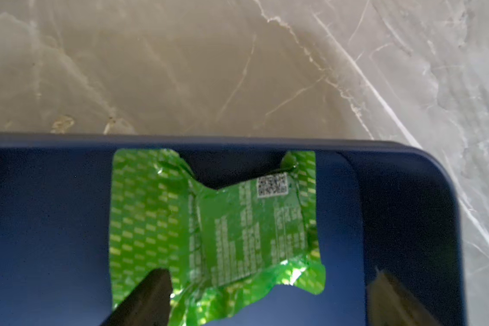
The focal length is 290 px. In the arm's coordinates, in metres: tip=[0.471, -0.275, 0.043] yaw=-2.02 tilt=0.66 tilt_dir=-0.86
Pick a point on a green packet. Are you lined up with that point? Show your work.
Green packet: at (232, 239)
Going straight down, the gripper lands at: (251, 267)
Offset right in the image ≈ -0.007 m
Offset up in the image ≈ 0.011 m
Image right, in the arm's axes = (cos(yaw), sin(yaw)) = (cos(-2.02), sin(-2.02)) = (-0.434, -0.901)
Image up, in the arm's axes = (-sin(yaw), cos(yaw)) = (0.901, -0.434)
Move = offset right · image right + offset up · image up = -0.007 · (-0.434, -0.901) + 0.011 · (0.901, -0.434) = (0.013, 0.002) m
Target = tip + move = (0.471, -0.275) + (0.013, 0.002) = (0.484, -0.273) m
Distance to move = √(0.013² + 0.002²) = 0.013 m
Lined up (within 0.02 m)? 0.013 < 0.02, so yes
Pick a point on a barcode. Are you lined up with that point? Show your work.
Barcode: at (272, 185)
Going straight down, the gripper lands at: (251, 267)
Offset right in the image ≈ 0.010 m
Offset up in the image ≈ 0.030 m
Image right, in the arm's axes = (cos(yaw), sin(yaw)) = (cos(-2.02), sin(-2.02)) = (-0.434, -0.901)
Image up, in the arm's axes = (-sin(yaw), cos(yaw)) = (0.901, -0.434)
Move = offset right · image right + offset up · image up = 0.010 · (-0.434, -0.901) + 0.030 · (0.901, -0.434) = (0.023, -0.022) m
Target = tip + move = (0.471, -0.275) + (0.023, -0.022) = (0.494, -0.297) m
Distance to move = √(0.023² + (-0.022)²) = 0.032 m
Lined up (within 0.02 m)? 0.032 ≥ 0.02, so no
